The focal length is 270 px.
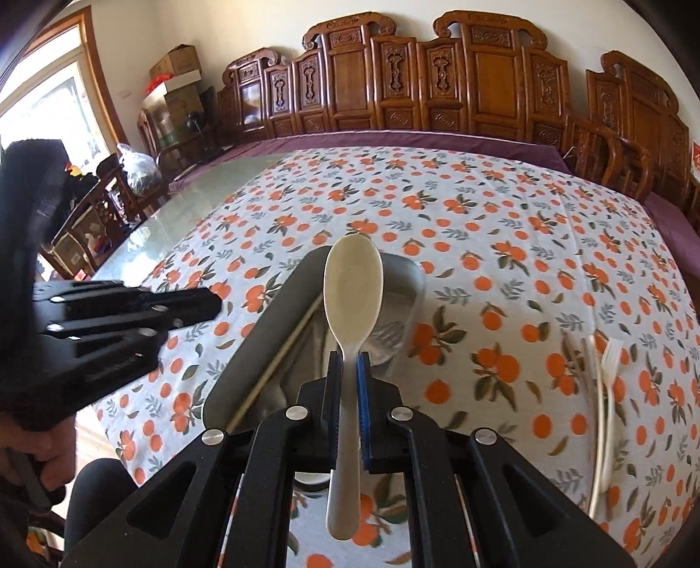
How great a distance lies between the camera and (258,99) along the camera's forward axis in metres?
1.296

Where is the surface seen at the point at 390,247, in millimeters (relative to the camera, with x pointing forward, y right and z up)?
(337, 53, 60)

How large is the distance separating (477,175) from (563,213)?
18.2 centimetres

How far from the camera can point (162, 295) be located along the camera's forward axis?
0.446 ft

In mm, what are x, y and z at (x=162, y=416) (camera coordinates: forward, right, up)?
(224, -205, -134)

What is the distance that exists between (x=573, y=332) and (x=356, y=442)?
0.256 meters

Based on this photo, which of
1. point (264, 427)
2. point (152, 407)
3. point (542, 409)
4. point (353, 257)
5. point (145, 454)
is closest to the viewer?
point (264, 427)

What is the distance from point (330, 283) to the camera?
14.3cm

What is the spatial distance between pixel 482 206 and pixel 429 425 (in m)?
0.394

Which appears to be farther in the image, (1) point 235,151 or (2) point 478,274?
(1) point 235,151

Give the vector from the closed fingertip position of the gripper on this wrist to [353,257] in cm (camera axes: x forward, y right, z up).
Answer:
(1.8, 0.1, 5.7)

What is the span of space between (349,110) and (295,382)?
1.361 meters

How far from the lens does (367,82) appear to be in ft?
3.301

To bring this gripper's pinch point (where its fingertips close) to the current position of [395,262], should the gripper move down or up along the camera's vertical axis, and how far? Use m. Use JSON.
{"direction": "up", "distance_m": 0.067}

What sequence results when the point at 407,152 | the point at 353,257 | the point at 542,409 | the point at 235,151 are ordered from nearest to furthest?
the point at 353,257, the point at 542,409, the point at 407,152, the point at 235,151

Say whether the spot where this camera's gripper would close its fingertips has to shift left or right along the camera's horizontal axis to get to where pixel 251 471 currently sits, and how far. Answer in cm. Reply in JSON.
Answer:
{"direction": "left", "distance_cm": 2.5}

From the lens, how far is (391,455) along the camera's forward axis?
0.065 meters

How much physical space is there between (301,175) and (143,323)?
1.761 feet

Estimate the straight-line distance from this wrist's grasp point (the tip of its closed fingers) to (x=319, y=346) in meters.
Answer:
0.131

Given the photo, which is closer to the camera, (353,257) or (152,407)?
(353,257)

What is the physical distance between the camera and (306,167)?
0.592 meters

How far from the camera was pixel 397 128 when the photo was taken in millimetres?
1098

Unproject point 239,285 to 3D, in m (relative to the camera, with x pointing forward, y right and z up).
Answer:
(0.343, -0.147, 0.013)

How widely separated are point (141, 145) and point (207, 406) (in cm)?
218.3

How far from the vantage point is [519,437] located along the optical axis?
16.1 cm

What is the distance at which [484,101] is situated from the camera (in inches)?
32.49

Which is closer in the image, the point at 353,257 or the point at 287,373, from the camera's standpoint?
the point at 353,257
